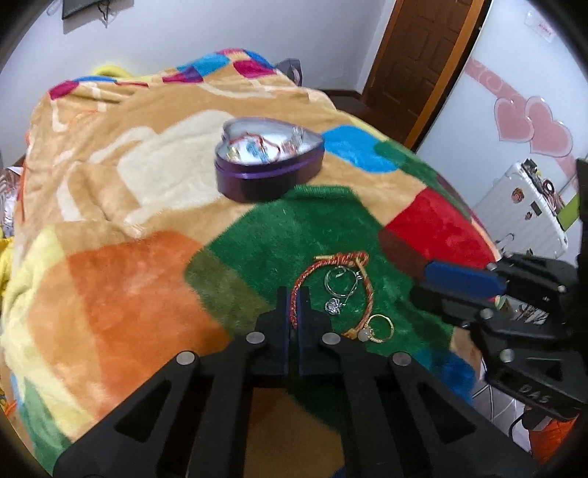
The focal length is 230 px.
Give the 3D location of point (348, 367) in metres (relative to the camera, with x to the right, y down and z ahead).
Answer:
(0.017, 0.042, 0.063)

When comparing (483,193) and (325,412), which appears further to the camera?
(483,193)

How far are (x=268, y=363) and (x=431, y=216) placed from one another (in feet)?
0.663

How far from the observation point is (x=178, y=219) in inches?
5.94

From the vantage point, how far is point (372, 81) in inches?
62.93

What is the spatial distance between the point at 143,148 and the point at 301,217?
7.58 inches

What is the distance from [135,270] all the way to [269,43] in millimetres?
1587

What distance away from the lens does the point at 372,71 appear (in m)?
1.540

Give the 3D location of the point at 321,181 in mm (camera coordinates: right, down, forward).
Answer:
(24, -51, 202)

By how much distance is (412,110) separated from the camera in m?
1.418

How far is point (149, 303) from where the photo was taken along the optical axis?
9.4cm

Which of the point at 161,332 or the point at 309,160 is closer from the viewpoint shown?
the point at 161,332

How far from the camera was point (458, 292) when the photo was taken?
97 millimetres

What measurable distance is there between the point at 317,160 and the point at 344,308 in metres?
0.128

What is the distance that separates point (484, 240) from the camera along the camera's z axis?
0.707ft

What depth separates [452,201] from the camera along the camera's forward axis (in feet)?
0.787

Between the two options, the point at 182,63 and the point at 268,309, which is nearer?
the point at 268,309
